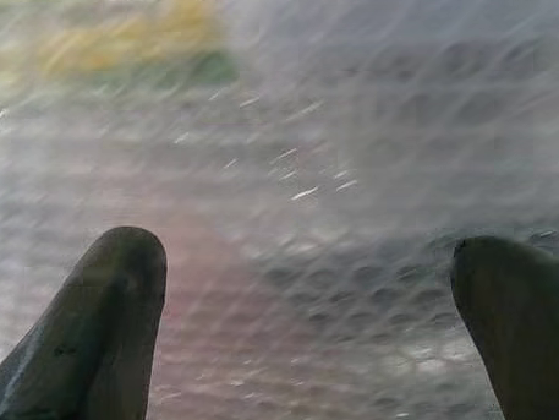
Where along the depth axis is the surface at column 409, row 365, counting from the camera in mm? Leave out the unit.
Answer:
140
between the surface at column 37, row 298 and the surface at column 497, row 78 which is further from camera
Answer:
surface at column 37, row 298
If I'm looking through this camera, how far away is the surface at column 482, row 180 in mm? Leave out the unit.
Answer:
102
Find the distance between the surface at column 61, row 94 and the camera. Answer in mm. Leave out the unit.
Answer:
101
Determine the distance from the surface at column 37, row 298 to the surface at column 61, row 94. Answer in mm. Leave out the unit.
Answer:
73
